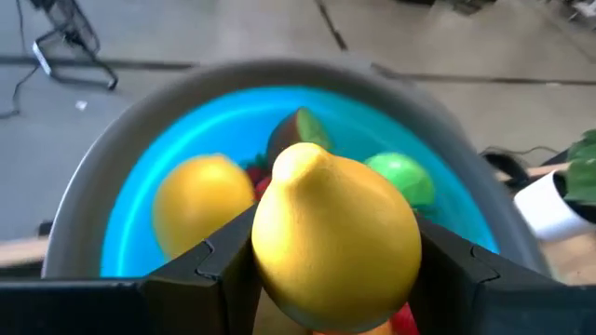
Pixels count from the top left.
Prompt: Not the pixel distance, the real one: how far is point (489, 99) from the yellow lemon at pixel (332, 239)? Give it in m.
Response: 2.960 metres

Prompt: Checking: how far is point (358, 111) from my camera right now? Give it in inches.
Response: 7.4 inches

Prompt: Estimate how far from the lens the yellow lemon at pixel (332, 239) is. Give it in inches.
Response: 2.6 inches

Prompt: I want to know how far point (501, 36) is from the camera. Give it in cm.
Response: 337.7 centimetres

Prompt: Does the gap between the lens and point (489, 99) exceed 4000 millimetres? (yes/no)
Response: no

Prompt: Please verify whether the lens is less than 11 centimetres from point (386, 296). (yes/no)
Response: yes

